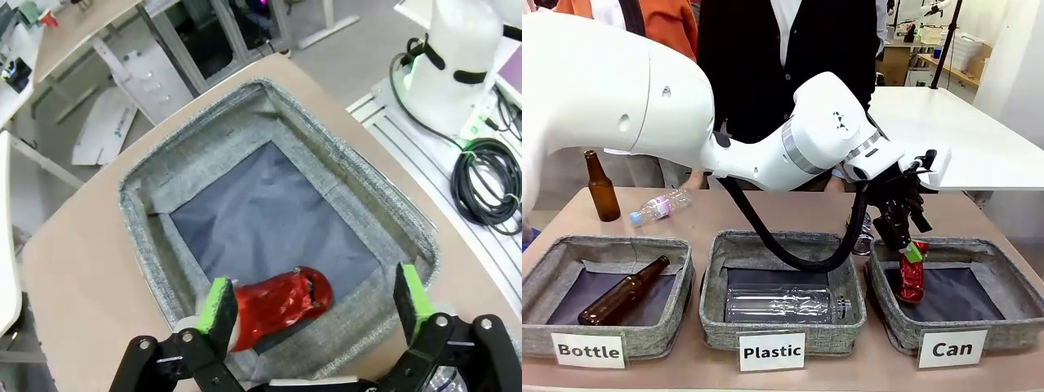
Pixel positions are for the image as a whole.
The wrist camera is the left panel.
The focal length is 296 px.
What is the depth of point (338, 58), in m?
1.471
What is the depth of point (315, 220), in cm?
31.9
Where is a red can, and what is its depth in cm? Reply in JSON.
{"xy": [277, 306], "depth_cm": 24.5}
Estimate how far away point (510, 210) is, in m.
0.372
